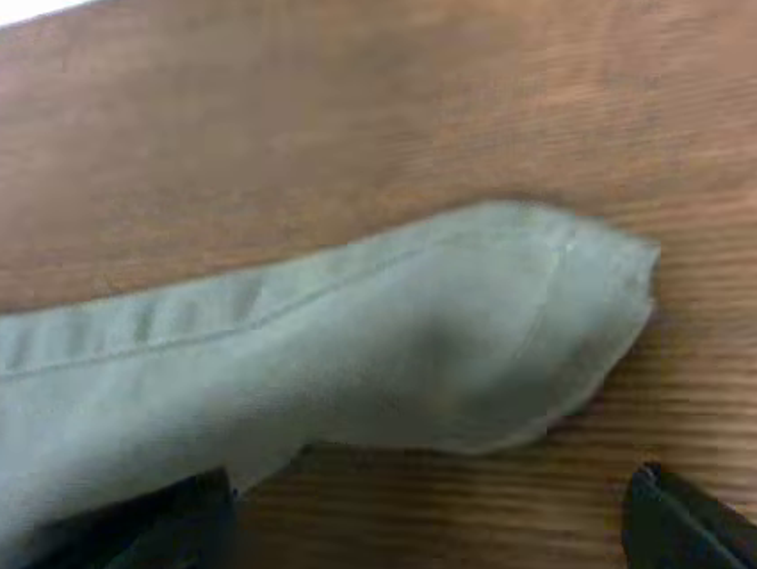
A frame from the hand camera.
what is distance of the white garment at x=430, y=336 to the camera
Measure in inches.

4.7

Need to align with the white garment at x=430, y=336: what's my horizontal and vertical correction? Measure in inches. Use signs: + is right and up.

0.0, 0.4

